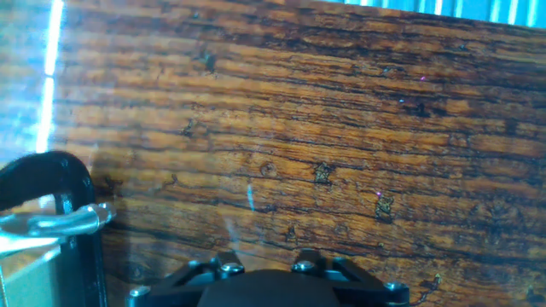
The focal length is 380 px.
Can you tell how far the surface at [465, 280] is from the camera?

around 17.0 inches

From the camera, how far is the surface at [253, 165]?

around 16.7 inches

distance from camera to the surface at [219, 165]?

around 16.7 inches

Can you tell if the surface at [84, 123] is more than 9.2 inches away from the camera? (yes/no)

yes

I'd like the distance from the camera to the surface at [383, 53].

around 16.3 inches

